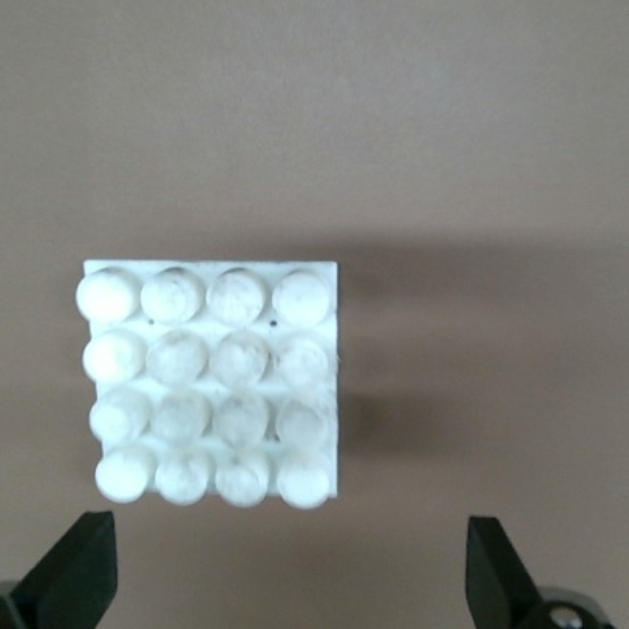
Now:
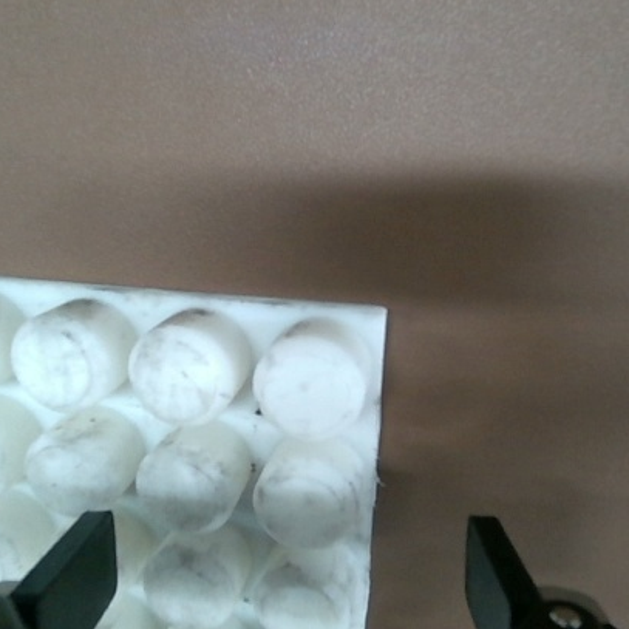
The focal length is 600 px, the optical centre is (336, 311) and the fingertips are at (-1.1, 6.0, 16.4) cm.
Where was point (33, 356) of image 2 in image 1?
[155, 295]
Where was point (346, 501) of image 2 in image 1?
[323, 359]
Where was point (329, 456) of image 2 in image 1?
[313, 337]
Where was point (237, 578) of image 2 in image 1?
[264, 419]
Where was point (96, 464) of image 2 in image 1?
[187, 354]
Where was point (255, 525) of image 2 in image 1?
[272, 390]
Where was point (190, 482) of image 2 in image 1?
[241, 356]
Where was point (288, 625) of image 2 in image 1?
[295, 434]
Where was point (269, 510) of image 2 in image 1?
[283, 368]
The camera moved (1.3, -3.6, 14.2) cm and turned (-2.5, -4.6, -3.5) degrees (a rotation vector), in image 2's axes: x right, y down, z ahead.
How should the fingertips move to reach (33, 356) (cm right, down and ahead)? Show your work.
Same point in image 1: (155, 295)
Lens distortion: small
Corrected for the turn = (155, 295) rotated by (2.5, 4.6, 3.5) degrees = (208, 260)
Parallax in x = 208 - 33 = 175 px
Pixels from centre = 208 - 336 = -128 px
Depth = (focal length * move right - pixels from centre * move ahead) / parallax = (600 * 1.3 - (-128) * 14.2) / 175 = (780 - (-1817.6)) / 175 = 2597.6 / 175 = 14.8 cm
Right of the camera = (x - centre x) * depth / focal length = (33 - 336) * 14.8 / 600 = -7.5 cm
Down from the camera = (y - centre y) * depth / focal length = (356 - 311) * 14.8 / 600 = 1.1 cm
Offset = (right, down, depth) - fingertips = (-7.5, 1.1, 14.8) - (-1.1, 6.0, 16.4) = (-6.4, -4.9, -1.6) cm
If I closed now, would that point be between the fingertips? no
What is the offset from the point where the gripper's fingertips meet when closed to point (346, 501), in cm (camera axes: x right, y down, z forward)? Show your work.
Same point in image 1: (323, 359)
Lens distortion: small
Corrected for the turn = (323, 359) rotated by (2.5, 4.6, 3.5) degrees = (369, 333)
Parallax in y = 333 - 501 = -168 px
Pixels from centre = 333 - 311 = 22 px
Depth = (focal length * move down - pixels from centre * move ahead) / parallax = (600 * (-3.6) - 22 * 14.2) / (-168) = (-2160 - 312.4) / (-168) = -2472.4 / (-168) = 14.7 cm
Right of the camera = (x - centre x) * depth / focal length = (346 - 336) * 14.7 / 600 = 0.2 cm
Down from the camera = (y - centre y) * depth / focal length = (501 - 311) * 14.7 / 600 = 4.7 cm
Offset = (right, down, depth) - fingertips = (0.2, 4.7, 14.7) - (-1.1, 6.0, 16.4) = (1.3, -1.3, -1.7) cm
If I closed now, would that point be between the fingertips? maybe
